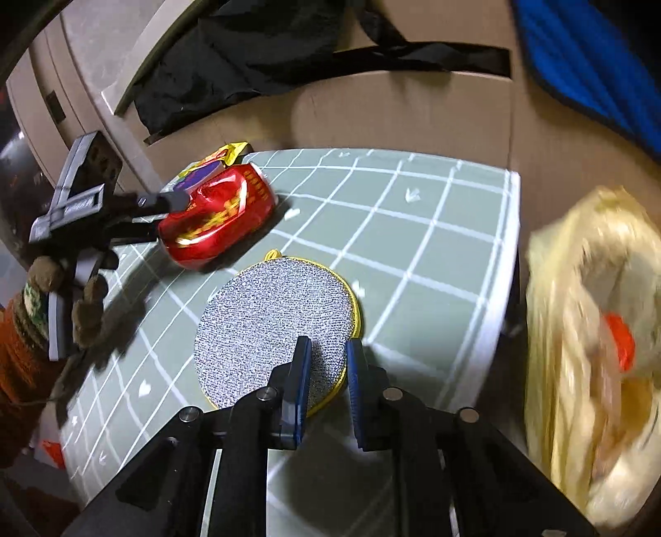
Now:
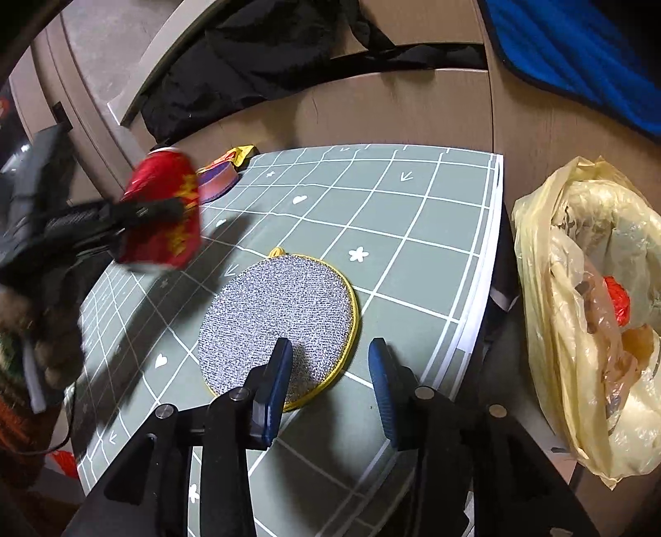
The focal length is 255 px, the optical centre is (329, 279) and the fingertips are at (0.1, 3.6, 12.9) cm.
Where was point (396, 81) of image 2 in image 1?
[406, 82]
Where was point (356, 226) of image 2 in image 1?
[354, 253]
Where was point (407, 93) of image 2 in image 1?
[417, 97]
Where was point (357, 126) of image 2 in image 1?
[358, 130]
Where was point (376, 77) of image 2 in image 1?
[384, 76]
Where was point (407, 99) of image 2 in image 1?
[417, 103]
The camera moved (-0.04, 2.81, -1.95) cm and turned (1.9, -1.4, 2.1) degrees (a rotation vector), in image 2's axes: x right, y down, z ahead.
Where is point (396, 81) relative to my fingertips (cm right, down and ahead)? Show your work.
In image 1: (406, 82)
Lens distortion: too large to triangulate
Depth: about 19.9 cm
Right of the camera: about 7.1 cm
Down from the camera: about -20.7 cm
Offset = (right, down, depth) - fingertips = (7.1, -20.7, 19.9) - (0.1, 3.6, 12.9) = (7.0, -24.3, 7.0) cm
Between the fingers? no
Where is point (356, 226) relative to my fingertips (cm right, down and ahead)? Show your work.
In image 1: (354, 253)
Lens distortion: small
With the camera's turn undone = (354, 253) rotated by (-1.9, 1.4, -2.1) degrees = (359, 260)
Parallax in y = 260 - 226 = 34 px
Pixels from centre = 260 - 279 = -19 px
Depth = (focal length * move down - pixels from centre * move ahead) / parallax = (255 * 2.81 - (-19) * (-1.95)) / 34 = (716.55 - 37.05) / 34 = 679.5 / 34 = 20.0 cm
Right of the camera: about 2.2 cm
Down from the camera: about -4.3 cm
Offset = (right, down, depth) - fingertips = (2.2, -4.3, 20.0) - (0.1, 3.6, 12.9) = (2.1, -7.9, 7.1) cm
Between the fingers? no
